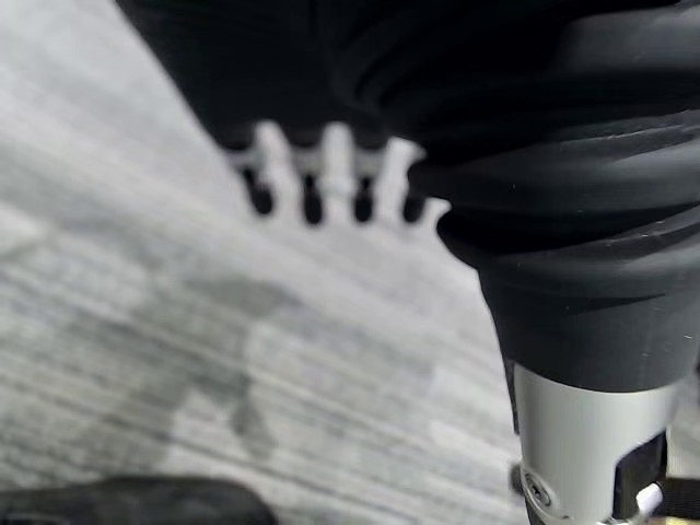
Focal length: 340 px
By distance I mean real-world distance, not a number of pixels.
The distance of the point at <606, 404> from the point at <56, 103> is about 15 inches.
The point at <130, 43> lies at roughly 12 inches from the camera.
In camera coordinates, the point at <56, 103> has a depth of 10 inches.
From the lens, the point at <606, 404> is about 3 inches away.
